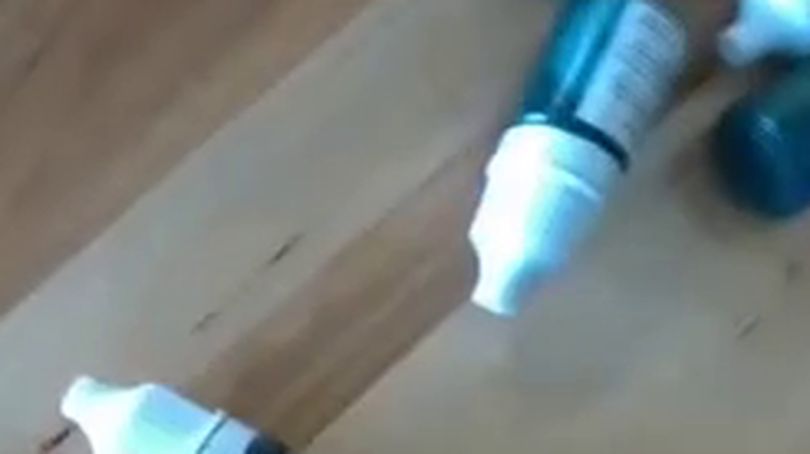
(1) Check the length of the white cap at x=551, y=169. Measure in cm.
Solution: 2.7 centimeters
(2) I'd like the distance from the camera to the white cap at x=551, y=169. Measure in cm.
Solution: 14.7 centimeters
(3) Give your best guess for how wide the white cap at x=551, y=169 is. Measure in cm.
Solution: 1.5 centimeters
